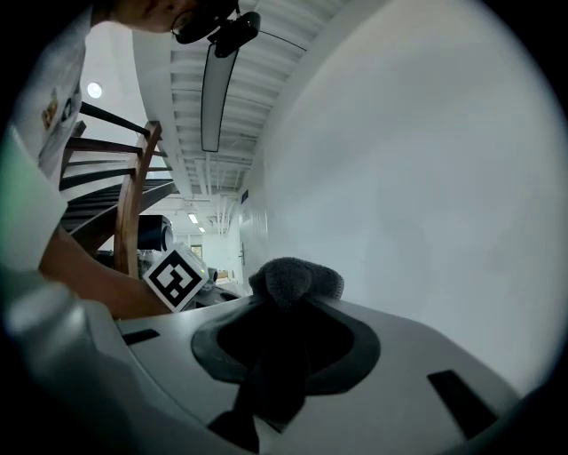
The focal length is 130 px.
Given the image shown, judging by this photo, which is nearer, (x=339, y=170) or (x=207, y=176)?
(x=339, y=170)

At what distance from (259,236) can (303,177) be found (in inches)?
33.97

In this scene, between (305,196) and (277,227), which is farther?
(277,227)

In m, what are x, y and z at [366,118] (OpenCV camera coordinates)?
(0.296, -0.405, 0.361)

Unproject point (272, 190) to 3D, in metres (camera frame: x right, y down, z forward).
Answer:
(-0.115, -0.339, 1.140)

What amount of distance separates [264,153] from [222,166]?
97.2cm

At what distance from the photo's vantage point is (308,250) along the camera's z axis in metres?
0.70

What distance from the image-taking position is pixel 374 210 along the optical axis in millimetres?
384

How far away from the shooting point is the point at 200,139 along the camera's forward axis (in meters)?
1.50

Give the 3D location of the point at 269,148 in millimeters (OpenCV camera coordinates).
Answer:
(-160, -819, 1236)

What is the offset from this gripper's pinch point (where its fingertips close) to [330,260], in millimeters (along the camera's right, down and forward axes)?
(205, 83, 451)

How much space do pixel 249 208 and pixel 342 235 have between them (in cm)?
145.1

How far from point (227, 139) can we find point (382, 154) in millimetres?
2014

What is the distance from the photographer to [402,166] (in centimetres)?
28.9

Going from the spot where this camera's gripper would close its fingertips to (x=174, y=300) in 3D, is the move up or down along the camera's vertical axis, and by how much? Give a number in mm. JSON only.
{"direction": "down", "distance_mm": 32}

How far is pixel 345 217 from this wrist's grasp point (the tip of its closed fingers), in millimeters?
462

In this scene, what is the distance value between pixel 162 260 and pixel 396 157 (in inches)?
22.24

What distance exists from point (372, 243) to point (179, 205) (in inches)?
179.83

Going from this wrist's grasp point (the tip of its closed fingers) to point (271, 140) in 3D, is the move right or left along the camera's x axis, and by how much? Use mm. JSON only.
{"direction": "left", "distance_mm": 134}

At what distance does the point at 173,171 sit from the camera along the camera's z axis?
5.648 feet

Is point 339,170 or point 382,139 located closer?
point 382,139

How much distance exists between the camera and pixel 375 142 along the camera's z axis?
350 millimetres

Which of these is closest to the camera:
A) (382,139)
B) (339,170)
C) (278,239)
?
(382,139)

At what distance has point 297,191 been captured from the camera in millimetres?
791

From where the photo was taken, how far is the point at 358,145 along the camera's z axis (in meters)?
0.41

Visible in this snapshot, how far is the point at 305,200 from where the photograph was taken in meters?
0.72

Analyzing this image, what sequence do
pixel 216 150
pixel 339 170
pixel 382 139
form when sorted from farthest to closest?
1. pixel 216 150
2. pixel 339 170
3. pixel 382 139
